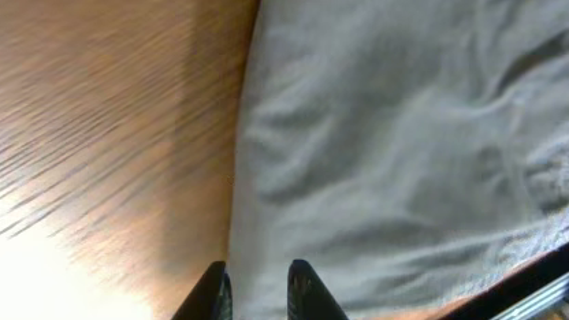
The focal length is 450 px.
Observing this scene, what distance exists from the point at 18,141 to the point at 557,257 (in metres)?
0.456

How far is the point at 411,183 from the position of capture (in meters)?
0.194

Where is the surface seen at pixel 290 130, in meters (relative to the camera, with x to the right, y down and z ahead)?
(0.002, -0.011, 0.160)

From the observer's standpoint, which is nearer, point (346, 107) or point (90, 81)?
point (90, 81)

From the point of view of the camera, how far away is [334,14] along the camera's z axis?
0.148 m

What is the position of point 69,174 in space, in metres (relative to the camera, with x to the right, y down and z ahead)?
(-0.077, 0.005, 0.155)

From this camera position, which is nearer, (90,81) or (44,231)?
(90,81)

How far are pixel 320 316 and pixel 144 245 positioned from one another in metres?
0.142

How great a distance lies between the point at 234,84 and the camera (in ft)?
0.523

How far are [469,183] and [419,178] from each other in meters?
0.030

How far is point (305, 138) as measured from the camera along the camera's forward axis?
6.40 inches

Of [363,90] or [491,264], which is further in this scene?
[491,264]

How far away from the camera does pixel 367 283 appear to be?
0.675 feet

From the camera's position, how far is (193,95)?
15.5 cm

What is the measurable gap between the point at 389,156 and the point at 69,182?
0.123m

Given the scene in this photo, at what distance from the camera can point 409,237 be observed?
20.1cm

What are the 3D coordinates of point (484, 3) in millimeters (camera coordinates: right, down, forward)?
(80, -63, 176)

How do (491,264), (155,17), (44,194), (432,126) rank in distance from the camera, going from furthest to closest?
(491,264) → (432,126) → (44,194) → (155,17)

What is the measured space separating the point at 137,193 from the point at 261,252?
54mm

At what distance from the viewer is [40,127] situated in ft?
0.457

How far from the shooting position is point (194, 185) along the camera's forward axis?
184mm

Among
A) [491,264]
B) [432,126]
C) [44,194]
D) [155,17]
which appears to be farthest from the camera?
[491,264]

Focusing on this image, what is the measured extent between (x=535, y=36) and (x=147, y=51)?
164mm
